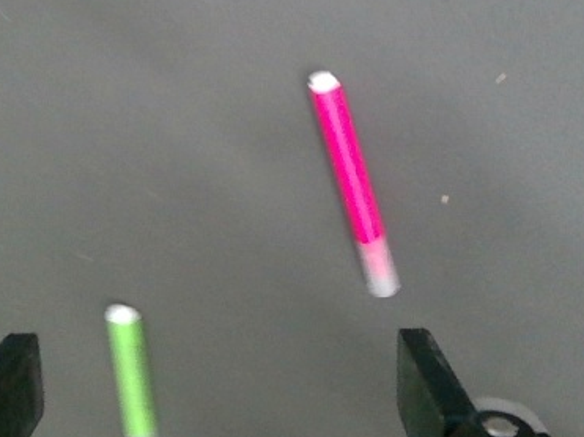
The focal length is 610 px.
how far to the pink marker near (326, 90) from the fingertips 18.2 centimetres
